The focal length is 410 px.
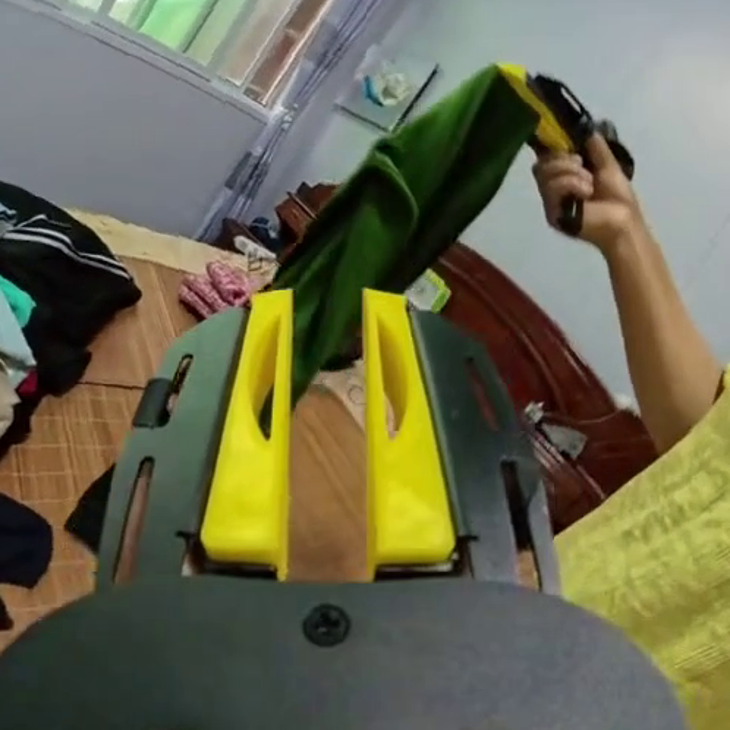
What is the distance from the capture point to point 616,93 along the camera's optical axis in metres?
1.196

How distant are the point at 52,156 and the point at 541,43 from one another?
7.844 feet

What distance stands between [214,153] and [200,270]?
1094mm

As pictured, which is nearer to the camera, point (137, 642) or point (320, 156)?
point (137, 642)

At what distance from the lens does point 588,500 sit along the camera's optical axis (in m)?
1.166

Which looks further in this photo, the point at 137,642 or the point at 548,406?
the point at 548,406

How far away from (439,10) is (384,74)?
49.7 centimetres

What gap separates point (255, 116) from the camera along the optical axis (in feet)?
6.768

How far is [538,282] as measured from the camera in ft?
4.755

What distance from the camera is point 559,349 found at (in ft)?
4.538

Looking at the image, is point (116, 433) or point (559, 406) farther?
point (559, 406)

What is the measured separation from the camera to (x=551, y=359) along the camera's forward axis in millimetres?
1396

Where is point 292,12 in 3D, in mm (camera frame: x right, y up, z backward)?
(-381, 2020, -1787)

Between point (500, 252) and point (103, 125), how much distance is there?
6.459 feet

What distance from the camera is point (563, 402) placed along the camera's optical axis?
1.359 m

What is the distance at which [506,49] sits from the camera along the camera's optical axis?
1.491 metres

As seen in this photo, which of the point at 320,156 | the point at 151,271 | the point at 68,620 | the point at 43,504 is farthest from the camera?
the point at 320,156

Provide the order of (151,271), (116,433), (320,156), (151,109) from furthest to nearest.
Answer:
1. (320,156)
2. (151,109)
3. (151,271)
4. (116,433)

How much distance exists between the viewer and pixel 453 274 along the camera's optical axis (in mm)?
1654

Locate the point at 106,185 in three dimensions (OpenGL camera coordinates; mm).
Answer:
(-1371, 922, -1762)

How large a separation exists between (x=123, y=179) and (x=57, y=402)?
172.3 centimetres

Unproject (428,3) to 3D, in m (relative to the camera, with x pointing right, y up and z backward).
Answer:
(0.425, 2.025, -1.757)

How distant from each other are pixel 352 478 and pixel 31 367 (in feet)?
2.661
